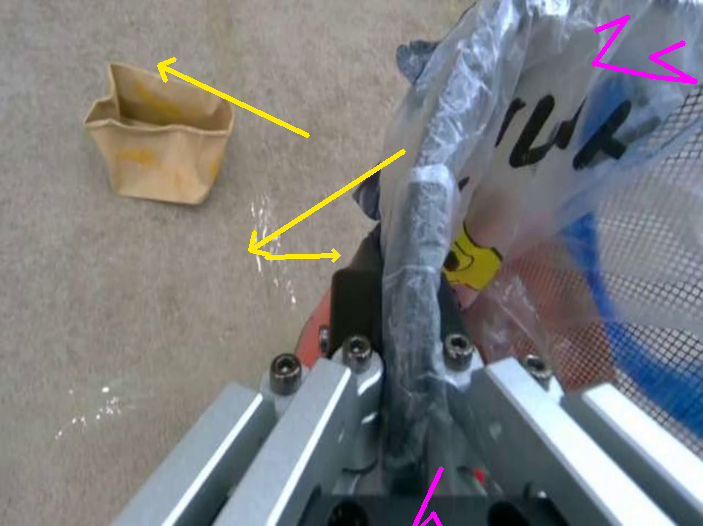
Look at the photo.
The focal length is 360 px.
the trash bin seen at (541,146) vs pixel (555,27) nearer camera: pixel (555,27)
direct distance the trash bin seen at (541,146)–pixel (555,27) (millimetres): 38
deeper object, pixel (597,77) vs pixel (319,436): pixel (597,77)
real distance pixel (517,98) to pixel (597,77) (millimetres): 28
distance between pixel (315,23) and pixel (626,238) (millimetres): 656
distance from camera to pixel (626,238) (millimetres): 191
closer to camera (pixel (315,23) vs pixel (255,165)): pixel (255,165)
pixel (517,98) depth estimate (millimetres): 135
